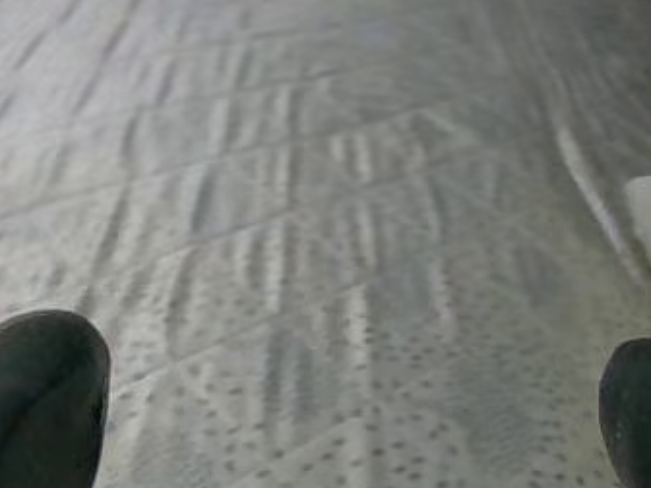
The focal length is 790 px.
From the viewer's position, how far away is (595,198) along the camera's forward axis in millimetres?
833

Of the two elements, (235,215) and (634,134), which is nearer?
(235,215)

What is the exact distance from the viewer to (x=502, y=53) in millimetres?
1057

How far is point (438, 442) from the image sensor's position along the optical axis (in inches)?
20.84

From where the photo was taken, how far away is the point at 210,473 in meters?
0.47

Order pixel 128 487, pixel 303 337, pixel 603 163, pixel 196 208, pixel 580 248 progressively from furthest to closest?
1. pixel 603 163
2. pixel 580 248
3. pixel 196 208
4. pixel 303 337
5. pixel 128 487

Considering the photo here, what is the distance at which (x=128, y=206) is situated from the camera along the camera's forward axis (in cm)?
65.3

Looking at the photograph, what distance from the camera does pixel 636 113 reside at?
100.7cm

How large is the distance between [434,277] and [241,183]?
192mm

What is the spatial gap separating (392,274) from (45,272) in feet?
0.90

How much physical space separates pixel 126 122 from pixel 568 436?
0.48 meters

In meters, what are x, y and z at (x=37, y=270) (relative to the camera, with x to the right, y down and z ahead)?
(-0.211, 0.020, 0.574)

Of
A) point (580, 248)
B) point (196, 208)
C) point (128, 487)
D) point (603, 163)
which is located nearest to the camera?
point (128, 487)

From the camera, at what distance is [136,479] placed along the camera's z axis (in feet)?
1.50

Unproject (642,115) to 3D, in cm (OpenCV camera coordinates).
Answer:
(39.8, -16.0, 101.0)

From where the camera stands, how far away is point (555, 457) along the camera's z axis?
543 millimetres

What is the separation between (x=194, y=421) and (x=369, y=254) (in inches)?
9.30

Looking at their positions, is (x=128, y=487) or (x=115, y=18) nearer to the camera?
(x=128, y=487)

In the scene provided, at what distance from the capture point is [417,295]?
2.117ft

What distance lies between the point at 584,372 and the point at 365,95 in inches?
16.12

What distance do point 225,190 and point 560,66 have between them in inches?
22.53

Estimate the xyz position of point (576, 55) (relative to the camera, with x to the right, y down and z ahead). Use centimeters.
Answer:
(34.3, -25.5, 110.4)
